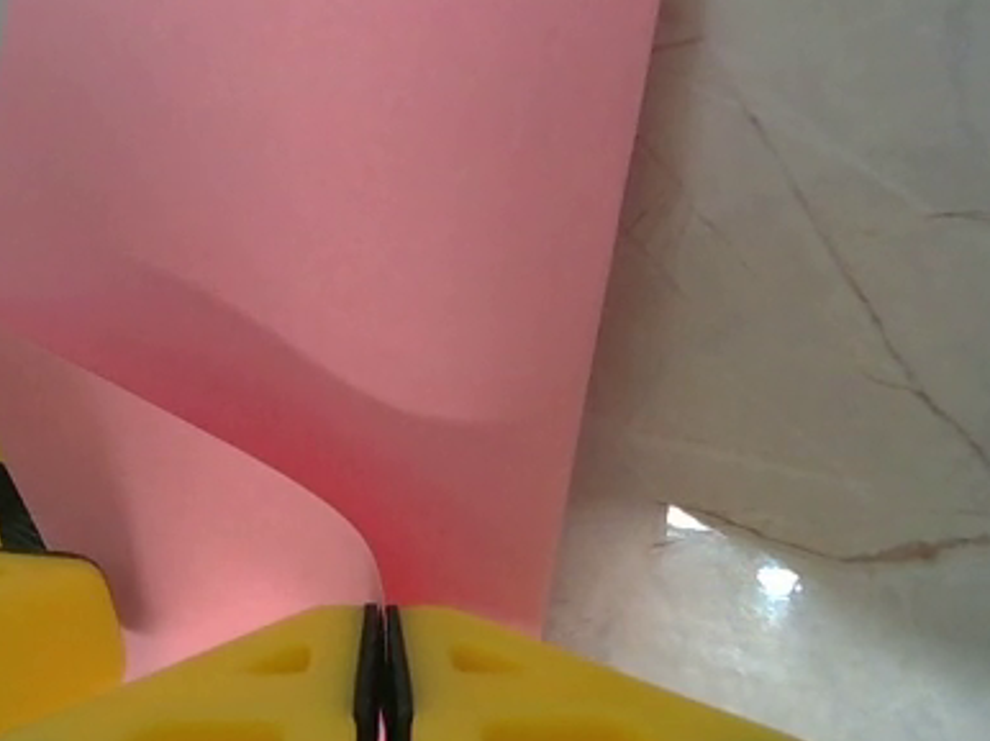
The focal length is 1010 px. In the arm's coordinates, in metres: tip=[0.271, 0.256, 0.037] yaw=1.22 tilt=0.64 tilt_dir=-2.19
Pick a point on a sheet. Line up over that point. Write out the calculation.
Sheet: pixel (352, 42)
Spot straight below the gripper: (507, 537)
Gap right in the picture ≈ -0.021 m
Gap up in the picture ≈ 0.053 m
Picture right, in the arm's axes = (cos(yaw), sin(yaw)) = (cos(1.22), sin(1.22)) = (0.344, 0.939)
Picture up, in the arm's axes = (-sin(yaw), cos(yaw)) = (-0.939, 0.344)
Move = gap right × picture right + gap up × picture up = -0.021 × (0.344, 0.939) + 0.053 × (-0.939, 0.344) = (-0.057, -0.001) m
Target = tip + move = (0.271, 0.256) + (-0.057, -0.001) = (0.214, 0.255) m
Distance to move = √((-0.057)² + (-0.001)²) = 0.057 m
Lined up before moving (within 0.02 m)? 0.057 ≥ 0.02, so no
